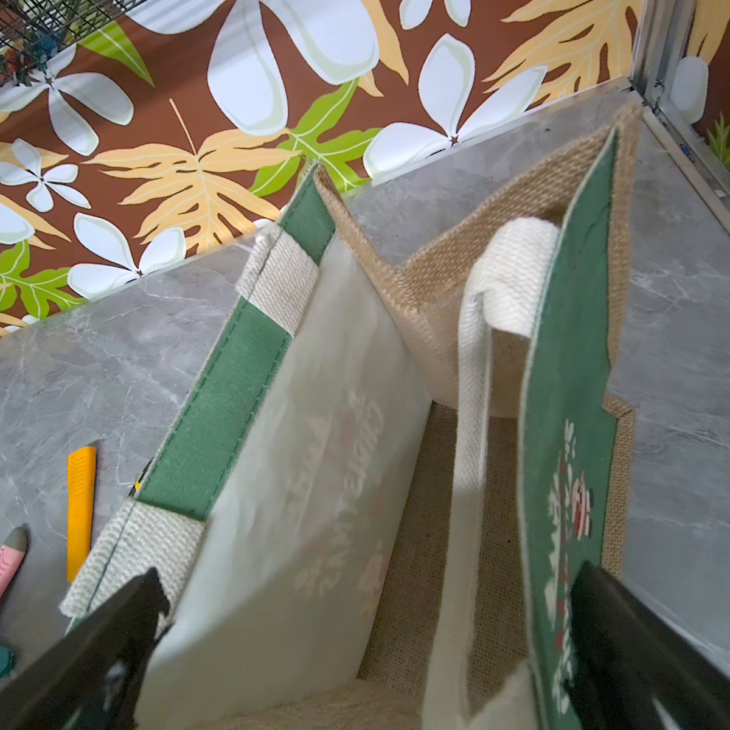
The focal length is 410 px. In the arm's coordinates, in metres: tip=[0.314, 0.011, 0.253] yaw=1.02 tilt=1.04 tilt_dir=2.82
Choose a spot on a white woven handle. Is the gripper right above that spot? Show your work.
White woven handle: at (507, 277)
Going straight down, the gripper lands at: (480, 616)
Error right in the picture ~ 0.046 m
Error up in the picture ~ 0.080 m
Picture right, in the arm's axes = (cos(yaw), sin(yaw)) = (cos(1.02), sin(1.02)) = (0.523, 0.852)
Picture up, in the arm's axes = (-sin(yaw), cos(yaw)) = (-0.852, 0.523)
Move = error right * picture right + error up * picture up = 0.046 * (0.523, 0.852) + 0.080 * (-0.852, 0.523) = (-0.044, 0.081) m
Target = tip + move = (0.314, 0.011) + (-0.044, 0.081) = (0.270, 0.092) m
Distance to move = sqrt((-0.044)**2 + 0.081**2) = 0.092 m
Lined up (within 0.02 m)? 0.092 >= 0.02, so no
